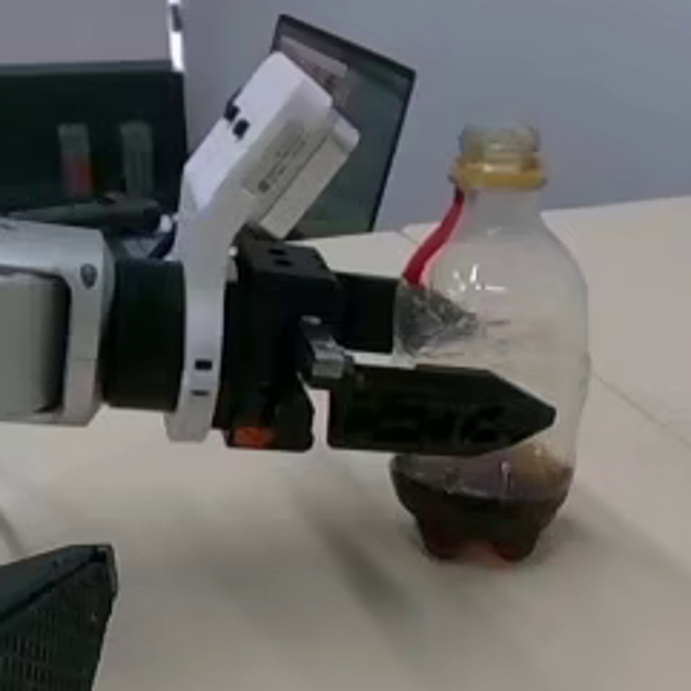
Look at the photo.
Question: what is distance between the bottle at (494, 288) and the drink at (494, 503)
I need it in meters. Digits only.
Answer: 0.071

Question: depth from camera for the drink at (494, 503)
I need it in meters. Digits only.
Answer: 0.377

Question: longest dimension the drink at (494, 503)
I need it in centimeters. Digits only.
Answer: 5.3

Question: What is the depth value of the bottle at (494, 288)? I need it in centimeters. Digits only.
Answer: 36.1

